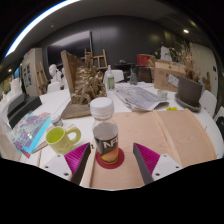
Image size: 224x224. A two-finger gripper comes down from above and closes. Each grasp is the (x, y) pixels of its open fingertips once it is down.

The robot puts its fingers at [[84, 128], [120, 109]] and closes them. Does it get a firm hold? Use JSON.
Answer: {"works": true}

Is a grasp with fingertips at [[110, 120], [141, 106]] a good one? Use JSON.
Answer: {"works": false, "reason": "finger_hits_object"}

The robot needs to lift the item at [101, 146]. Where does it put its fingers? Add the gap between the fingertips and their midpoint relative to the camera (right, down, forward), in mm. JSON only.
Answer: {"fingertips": [[87, 121], [120, 115]], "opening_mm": 60, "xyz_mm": [-15, 12, 151]}

